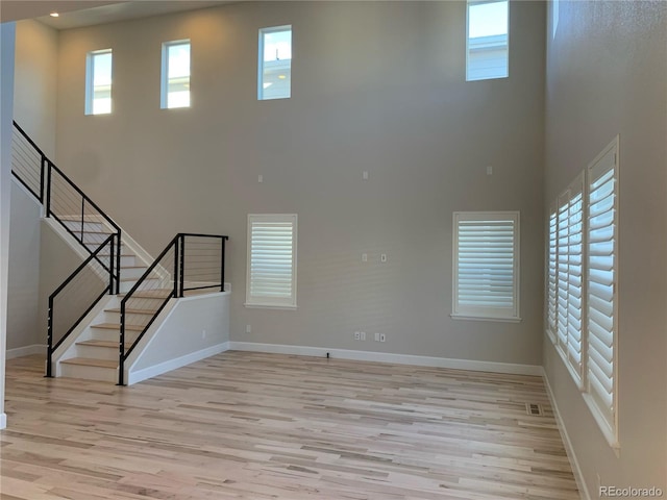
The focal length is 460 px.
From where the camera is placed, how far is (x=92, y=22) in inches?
330

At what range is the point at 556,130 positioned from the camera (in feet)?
15.9

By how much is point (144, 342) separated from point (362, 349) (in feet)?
9.95

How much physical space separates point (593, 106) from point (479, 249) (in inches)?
142

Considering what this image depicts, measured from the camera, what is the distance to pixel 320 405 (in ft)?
15.7

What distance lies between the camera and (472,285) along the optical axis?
635 cm

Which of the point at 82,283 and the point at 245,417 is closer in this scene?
the point at 245,417

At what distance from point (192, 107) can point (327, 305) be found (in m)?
4.11

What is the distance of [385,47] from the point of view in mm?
6801

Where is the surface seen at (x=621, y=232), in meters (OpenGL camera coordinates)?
(1.34, 0.08, -2.13)

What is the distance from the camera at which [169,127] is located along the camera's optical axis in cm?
793

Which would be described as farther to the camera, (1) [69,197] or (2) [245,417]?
(1) [69,197]

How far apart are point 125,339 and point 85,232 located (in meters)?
2.21

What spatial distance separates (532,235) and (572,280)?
2.77 metres

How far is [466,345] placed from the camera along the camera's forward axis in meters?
6.39

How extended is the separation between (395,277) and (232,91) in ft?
13.4

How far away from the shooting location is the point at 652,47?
1.77 m

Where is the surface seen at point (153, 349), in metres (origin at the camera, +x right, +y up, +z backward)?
(-2.31, -1.28, -5.89)

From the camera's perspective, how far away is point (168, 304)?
6.25m

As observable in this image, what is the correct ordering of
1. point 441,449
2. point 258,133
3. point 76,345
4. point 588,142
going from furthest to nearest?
point 258,133
point 76,345
point 441,449
point 588,142

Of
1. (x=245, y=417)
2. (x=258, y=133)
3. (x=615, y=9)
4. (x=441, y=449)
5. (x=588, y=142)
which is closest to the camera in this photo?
(x=615, y=9)

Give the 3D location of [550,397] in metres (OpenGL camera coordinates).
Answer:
(2.37, -1.61, -5.00)
